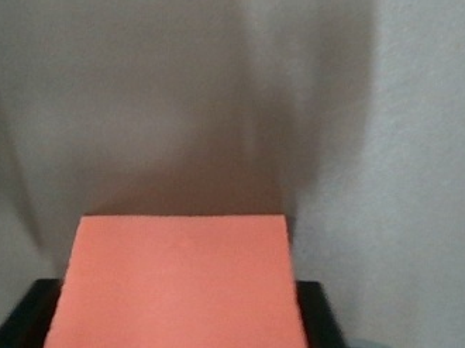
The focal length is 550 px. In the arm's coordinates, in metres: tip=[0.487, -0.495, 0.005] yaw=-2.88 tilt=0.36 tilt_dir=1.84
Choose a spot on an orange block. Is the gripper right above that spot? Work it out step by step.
Orange block: at (174, 323)
Spot straight below the gripper: (179, 287)
Error right in the image ≈ 0.002 m
Error up in the image ≈ 0.027 m, after correcting for the viewing angle (in raw pixels, the point is below the landing spot)
Image right, in the arm's axes = (cos(yaw), sin(yaw)) = (cos(-2.88), sin(-2.88)) = (-0.966, -0.259)
Image up, in the arm's axes = (-sin(yaw), cos(yaw)) = (0.259, -0.966)
Move = error right × image right + error up × image up = 0.002 × (-0.966, -0.259) + 0.027 × (0.259, -0.966) = (0.005, -0.027) m
Goal = tip + move = (0.487, -0.495) + (0.005, -0.027) = (0.492, -0.522) m
Distance to move = √(0.005² + (-0.027)²) = 0.027 m
Lined up (within 0.02 m)? 0.027 ≥ 0.02, so no
